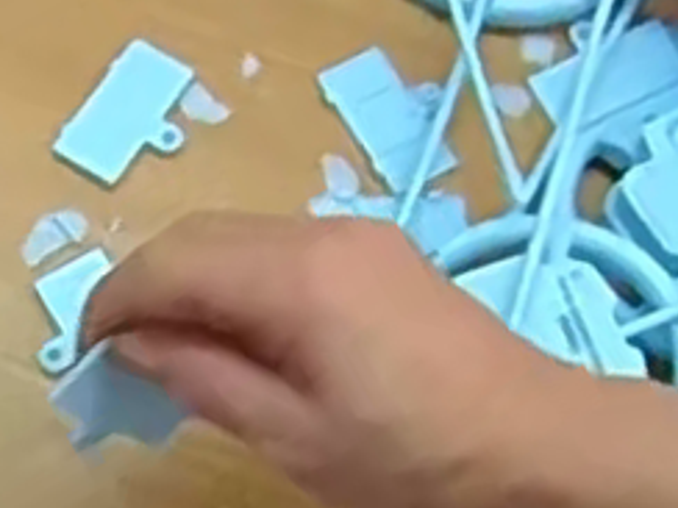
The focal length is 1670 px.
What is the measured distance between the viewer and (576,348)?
0.511 m

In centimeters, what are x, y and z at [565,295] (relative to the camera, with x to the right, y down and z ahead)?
(6.9, 1.3, 52.0)

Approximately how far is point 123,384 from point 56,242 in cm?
13.1

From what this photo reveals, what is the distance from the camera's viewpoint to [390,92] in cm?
58.9

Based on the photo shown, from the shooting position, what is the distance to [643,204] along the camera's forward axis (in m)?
0.550

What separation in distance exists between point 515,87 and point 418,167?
0.173 ft

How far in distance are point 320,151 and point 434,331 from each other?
0.184m

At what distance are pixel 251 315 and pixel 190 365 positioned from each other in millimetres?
25

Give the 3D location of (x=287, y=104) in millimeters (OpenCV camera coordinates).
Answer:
(-18, -52, 582)

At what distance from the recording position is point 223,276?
401 mm

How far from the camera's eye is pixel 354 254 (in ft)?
1.319

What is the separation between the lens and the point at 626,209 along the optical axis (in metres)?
0.551

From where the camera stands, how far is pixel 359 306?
395 mm

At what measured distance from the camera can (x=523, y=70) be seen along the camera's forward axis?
1.964 ft

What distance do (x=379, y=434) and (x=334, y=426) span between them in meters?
0.011

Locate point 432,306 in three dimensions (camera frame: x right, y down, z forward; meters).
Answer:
(0.022, 0.013, 0.407)

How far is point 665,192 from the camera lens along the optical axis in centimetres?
55.2
